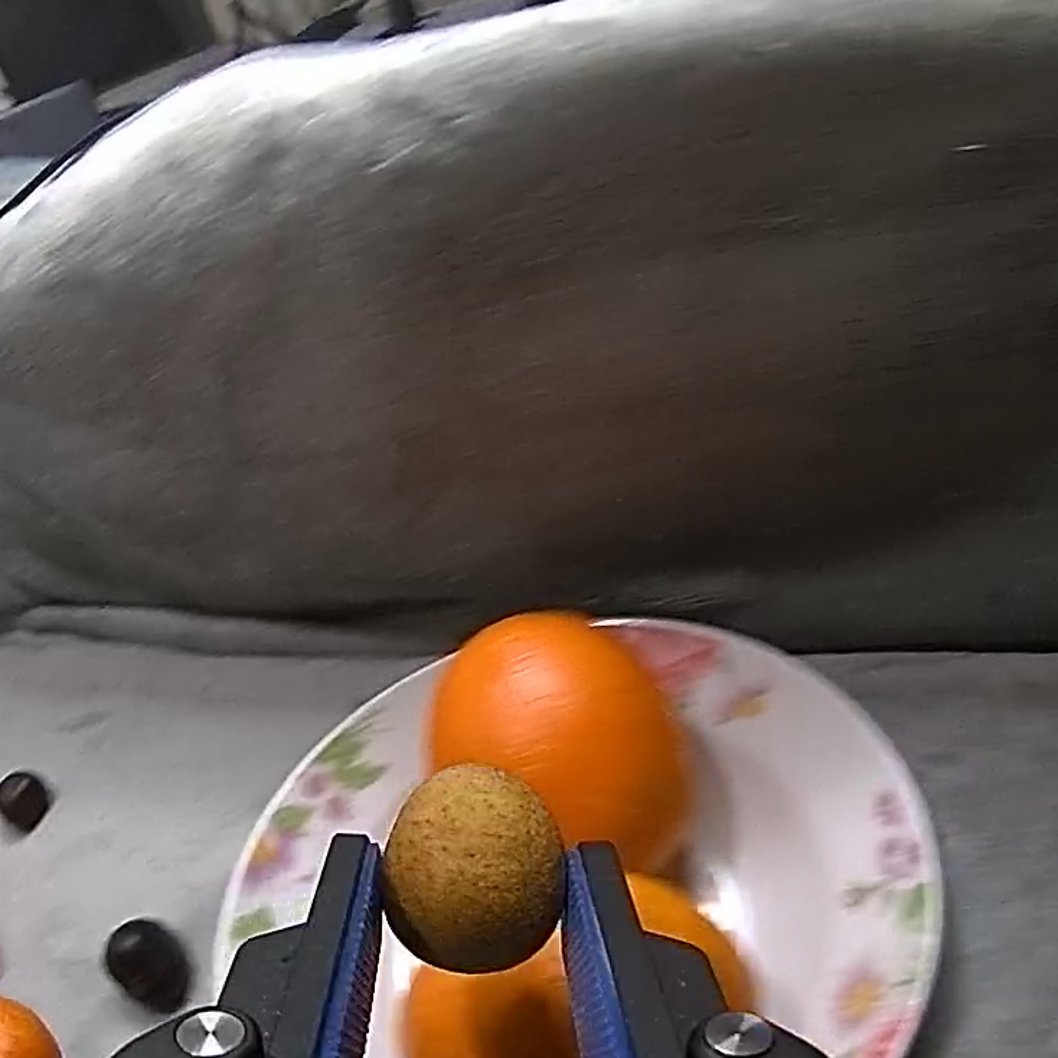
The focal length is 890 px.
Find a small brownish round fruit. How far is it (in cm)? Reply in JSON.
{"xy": [470, 868], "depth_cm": 11.2}
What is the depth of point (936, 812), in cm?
21.3
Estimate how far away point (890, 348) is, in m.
0.188
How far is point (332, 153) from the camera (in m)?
0.197
